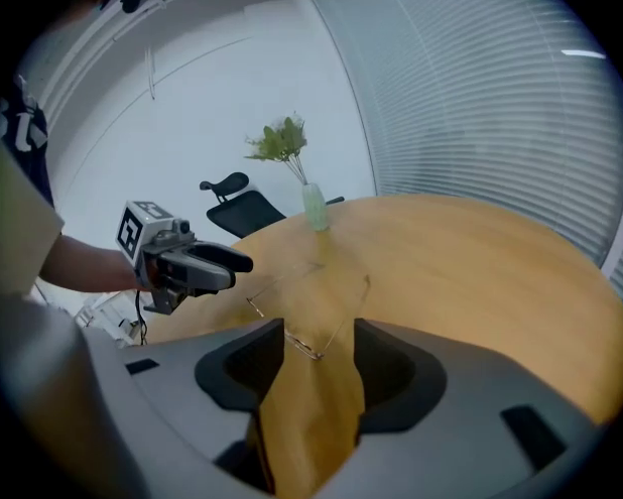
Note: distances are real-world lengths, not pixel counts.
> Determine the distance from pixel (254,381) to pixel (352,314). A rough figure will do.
approx. 14 cm
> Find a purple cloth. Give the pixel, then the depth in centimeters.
can't see any purple cloth
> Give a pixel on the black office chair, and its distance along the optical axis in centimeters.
(236,208), 88 cm
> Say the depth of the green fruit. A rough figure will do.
not visible
